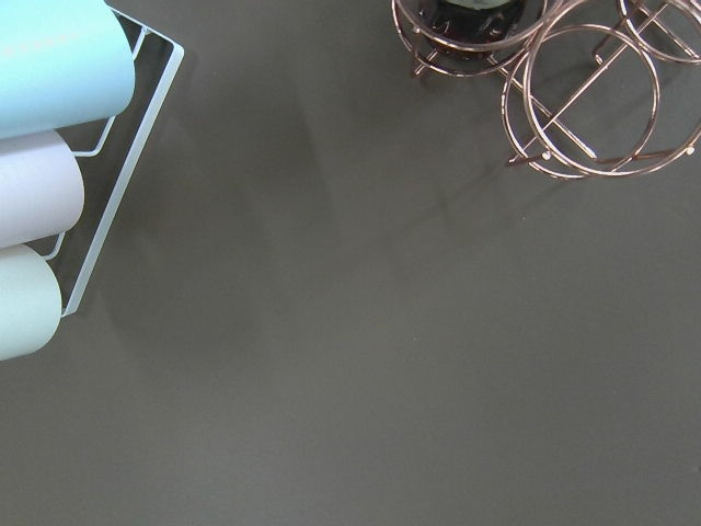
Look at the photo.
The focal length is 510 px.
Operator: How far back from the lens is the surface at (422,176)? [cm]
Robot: 36.6 centimetres
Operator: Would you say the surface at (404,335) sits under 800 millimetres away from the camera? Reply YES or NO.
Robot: YES
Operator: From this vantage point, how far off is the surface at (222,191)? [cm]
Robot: 38.2 centimetres
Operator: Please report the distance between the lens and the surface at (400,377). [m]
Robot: 0.391 metres
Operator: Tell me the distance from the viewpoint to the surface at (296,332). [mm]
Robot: 394 millimetres
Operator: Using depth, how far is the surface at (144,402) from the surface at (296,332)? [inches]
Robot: 5.6 inches
